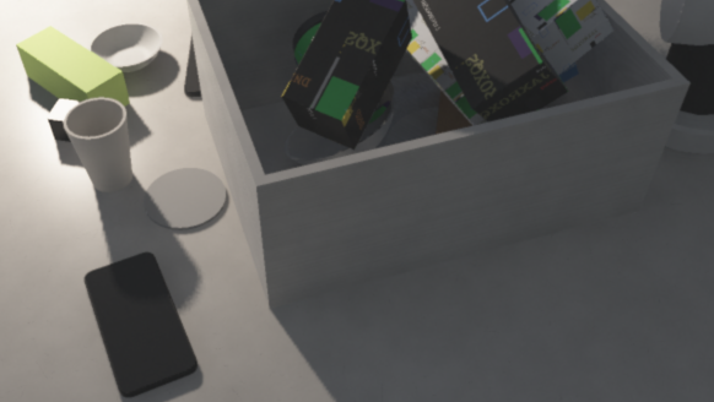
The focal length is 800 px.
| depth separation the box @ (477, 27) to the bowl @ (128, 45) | 30.1 centimeters. |
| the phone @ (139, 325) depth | 74.3 centimeters. |
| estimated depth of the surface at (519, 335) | 75.7 centimeters. |
